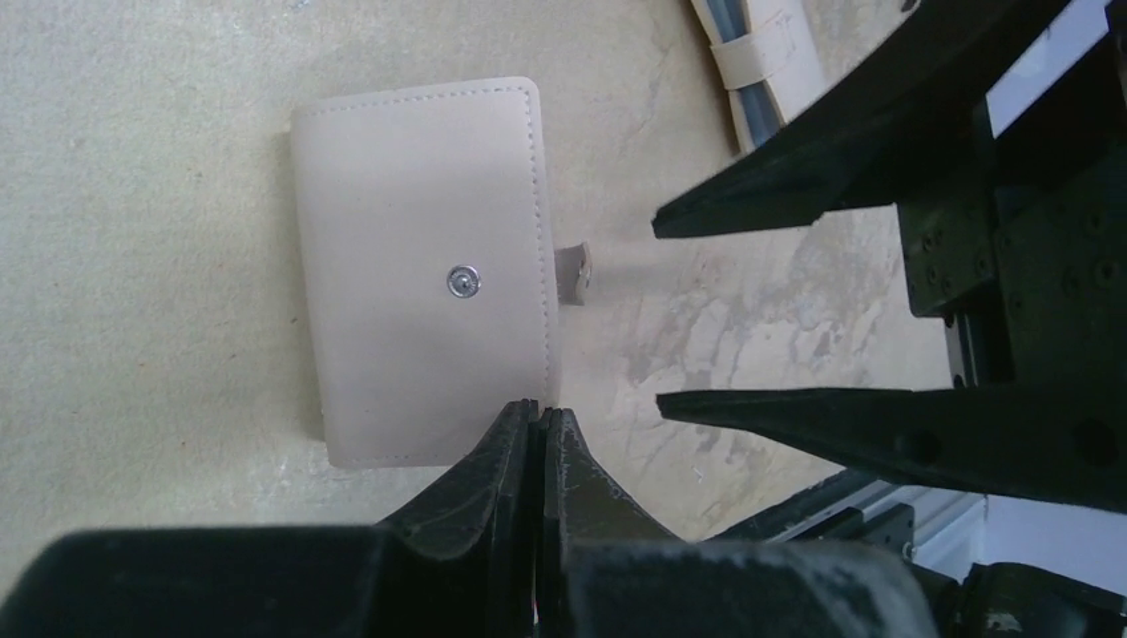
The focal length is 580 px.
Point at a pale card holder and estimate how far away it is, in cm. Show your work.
Pixel: (424, 222)
Opposite edges: (306, 287), (553, 263)
Span in pixels = √((553 − 306)² + (287 − 263)²) = 248 px
True span ≈ 7.1 cm
Distance from the camera = focal length × true span / span in pixels = 580 × 7.1 / 248 = 16.6 cm
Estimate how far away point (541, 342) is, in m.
0.158
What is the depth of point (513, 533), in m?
0.079
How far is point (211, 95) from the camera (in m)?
0.161
